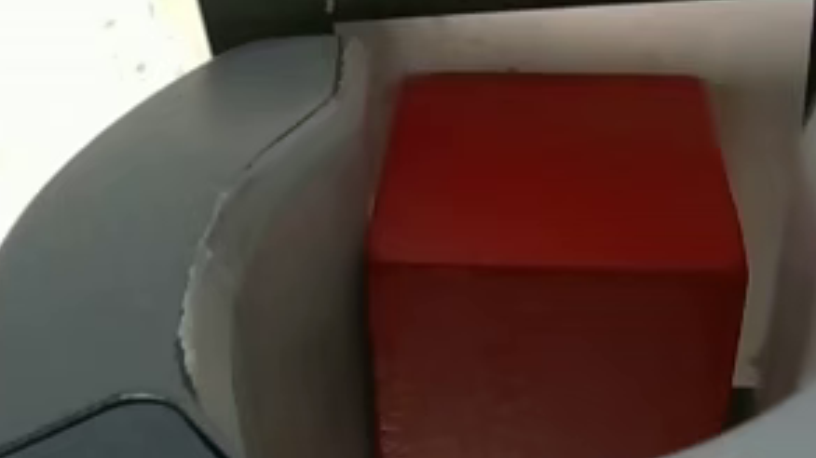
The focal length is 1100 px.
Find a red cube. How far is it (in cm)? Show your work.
Pixel: (560, 266)
Edges: (370, 279), (744, 279)
Apparent span = 744 − 370 = 374 px
Actual span ≈ 3.9 cm
Distance = focal length × actual span ÷ apparent span = 1100 × 3.9 ÷ 374 = 11.5 cm
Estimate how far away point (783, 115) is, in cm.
14.5
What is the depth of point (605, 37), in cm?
14.2
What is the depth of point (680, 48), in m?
0.141
